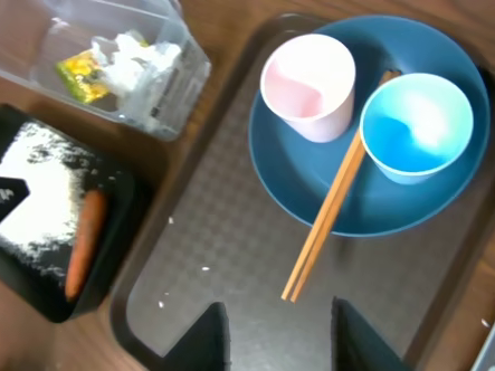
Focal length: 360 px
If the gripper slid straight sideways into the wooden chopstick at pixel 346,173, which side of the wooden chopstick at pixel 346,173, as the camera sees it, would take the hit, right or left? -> left
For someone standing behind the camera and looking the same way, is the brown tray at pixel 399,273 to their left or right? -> right
